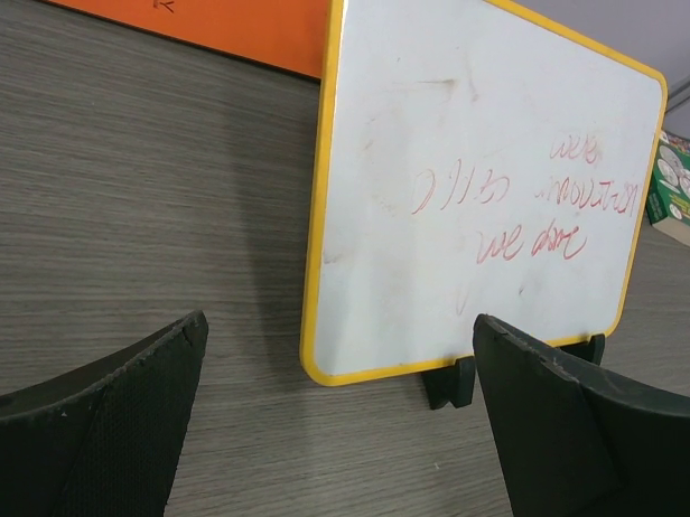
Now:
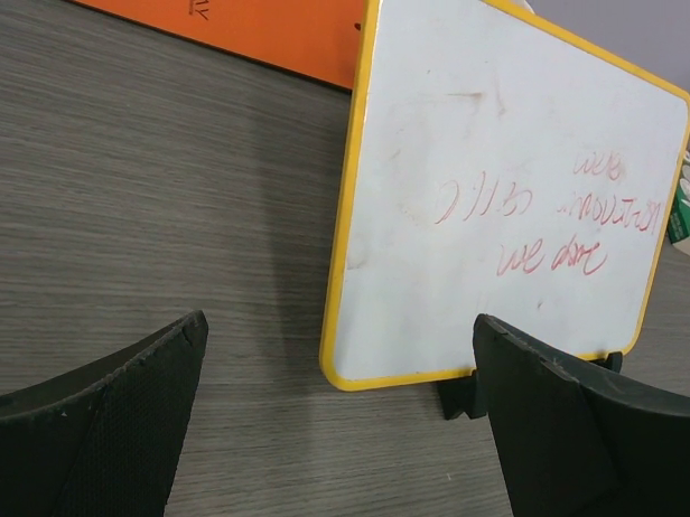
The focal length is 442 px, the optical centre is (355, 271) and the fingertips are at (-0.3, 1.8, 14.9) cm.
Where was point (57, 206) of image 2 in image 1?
[21, 210]
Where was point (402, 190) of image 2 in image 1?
[377, 181]
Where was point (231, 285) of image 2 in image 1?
[208, 285]
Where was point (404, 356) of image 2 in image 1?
[388, 348]
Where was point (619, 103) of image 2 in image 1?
[593, 86]
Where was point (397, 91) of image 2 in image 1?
[366, 80]
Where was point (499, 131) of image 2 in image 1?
[473, 118]
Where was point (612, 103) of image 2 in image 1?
[586, 86]
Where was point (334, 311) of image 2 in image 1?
[313, 307]
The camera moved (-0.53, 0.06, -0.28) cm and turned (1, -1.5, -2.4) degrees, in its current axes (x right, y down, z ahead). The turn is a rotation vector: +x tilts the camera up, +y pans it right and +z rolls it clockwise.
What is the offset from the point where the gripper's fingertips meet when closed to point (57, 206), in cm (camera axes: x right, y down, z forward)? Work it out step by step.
Same point in image 1: (21, 210)
Lens distortion: small
With the camera's turn undone = (21, 210) rotated by (-1, 1.5, 2.4) degrees = (42, 206)
Disparity in x = 42 - 57 = -15 px
Pixels from centre = 42 - 355 = -313 px
Depth = (focal length * move right - pixels from centre * move ahead) / disparity = (442 * (-0.53) - (-313) * (-0.28)) / (-15) = (-234.26 - 87.64) / (-15) = -321.9 / (-15) = 21.5 cm
Right of the camera: about -14.7 cm
Down from the camera: about -3.2 cm
Offset = (right, down, depth) - fingertips = (-14.7, -3.2, 21.5) - (-0.3, 1.8, 14.9) = (-14.4, -5.0, 6.6) cm
Would closing now pinch that exact spot? no
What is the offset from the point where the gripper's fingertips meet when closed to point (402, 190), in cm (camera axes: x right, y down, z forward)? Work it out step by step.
Same point in image 1: (377, 181)
Lens distortion: small
With the camera's turn undone = (377, 181) rotated by (-1, 1.5, 2.4) degrees = (392, 190)
Disparity in x = 392 - 402 = -10 px
Pixels from centre = 392 - 355 = 37 px
Depth = (focal length * move right - pixels from centre * move ahead) / disparity = (442 * (-0.53) - 37 * (-0.28)) / (-10) = (-234.26 - (-10.36)) / (-10) = -223.9 / (-10) = 22.4 cm
Right of the camera = (x - centre x) * depth / focal length = (402 - 355) * 22.4 / 442 = 2.4 cm
Down from the camera = (y - centre y) * depth / focal length = (190 - 271) * 22.4 / 442 = -4.1 cm
Offset = (right, down, depth) - fingertips = (2.4, -4.1, 22.4) - (-0.3, 1.8, 14.9) = (2.7, -5.9, 7.5) cm
Would closing now pinch that exact spot? no
